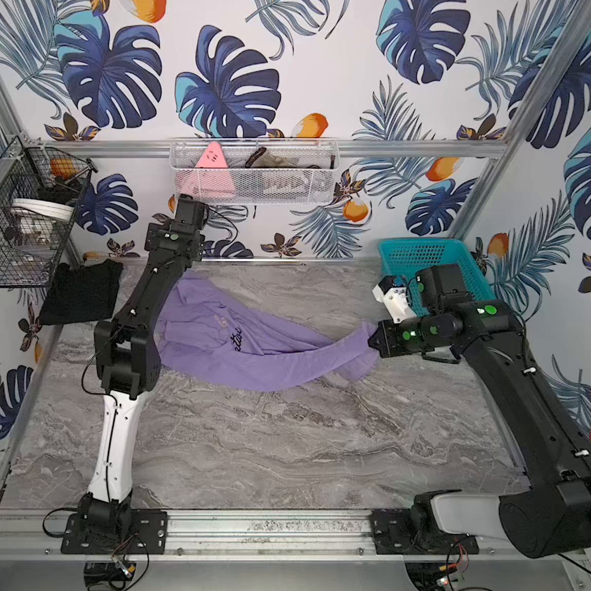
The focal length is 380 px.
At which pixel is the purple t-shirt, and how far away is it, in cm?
(215, 335), 105.1 cm
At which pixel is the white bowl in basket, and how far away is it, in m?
(50, 211), 0.814 m
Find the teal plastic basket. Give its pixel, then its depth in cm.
(405, 258), 118.7 cm
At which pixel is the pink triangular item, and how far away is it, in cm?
(211, 177), 88.3 cm
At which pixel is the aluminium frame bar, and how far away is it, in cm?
(263, 148), 91.8 cm
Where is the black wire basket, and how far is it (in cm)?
(14, 233), 94.5 cm
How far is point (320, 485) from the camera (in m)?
0.82
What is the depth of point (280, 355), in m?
0.96
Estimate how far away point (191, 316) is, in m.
1.10
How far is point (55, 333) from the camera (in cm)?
112.5
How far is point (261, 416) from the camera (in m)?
0.92
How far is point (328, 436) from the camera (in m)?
0.89
